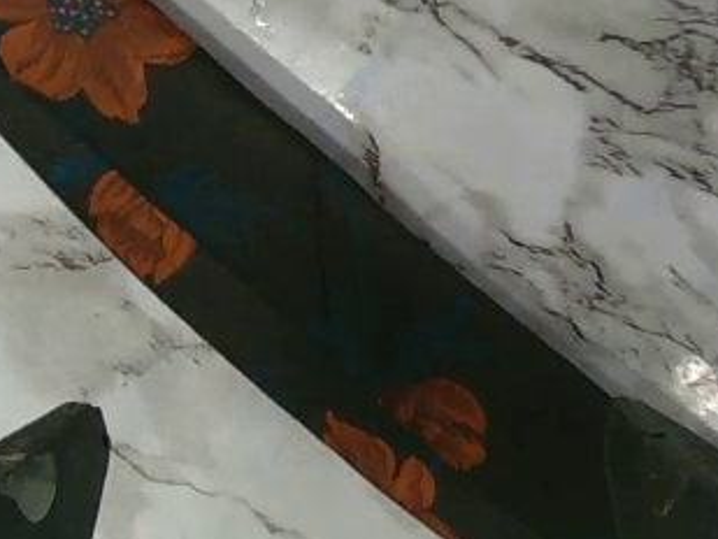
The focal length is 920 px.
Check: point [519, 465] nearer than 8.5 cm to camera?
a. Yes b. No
b. No

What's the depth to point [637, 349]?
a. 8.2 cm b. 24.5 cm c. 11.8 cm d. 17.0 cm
d. 17.0 cm

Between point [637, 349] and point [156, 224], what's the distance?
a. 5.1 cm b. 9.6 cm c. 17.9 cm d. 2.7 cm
b. 9.6 cm

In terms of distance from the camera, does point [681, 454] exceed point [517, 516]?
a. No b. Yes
a. No

